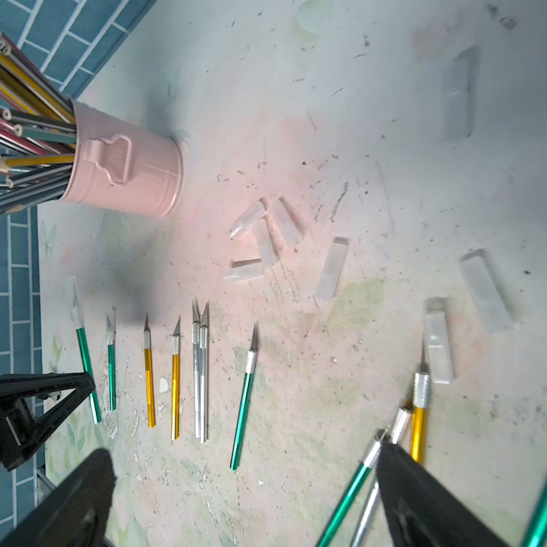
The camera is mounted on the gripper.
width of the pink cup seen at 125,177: 11 cm
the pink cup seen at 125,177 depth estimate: 31 cm
